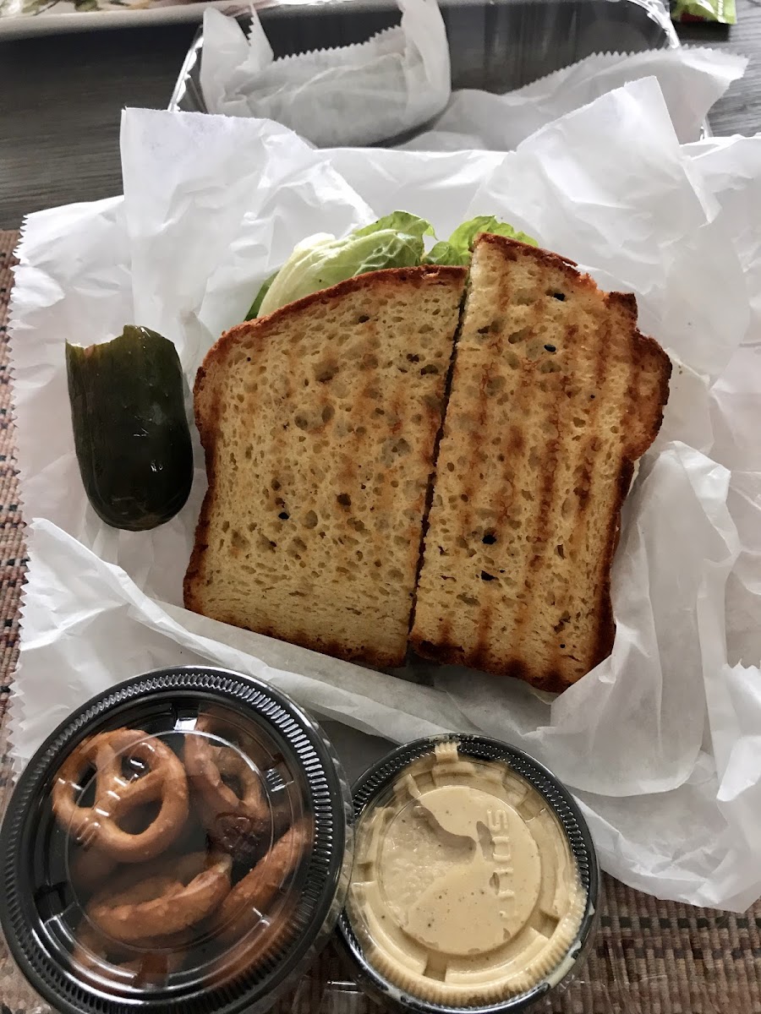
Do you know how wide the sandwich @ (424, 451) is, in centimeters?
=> 15 cm
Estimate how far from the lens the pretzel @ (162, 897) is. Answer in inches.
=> 12 in
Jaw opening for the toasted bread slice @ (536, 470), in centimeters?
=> 6 cm
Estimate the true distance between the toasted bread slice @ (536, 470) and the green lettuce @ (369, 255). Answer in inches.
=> 3 in
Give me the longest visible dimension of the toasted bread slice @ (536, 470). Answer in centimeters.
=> 12 cm
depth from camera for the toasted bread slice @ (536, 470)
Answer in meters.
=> 0.38 m
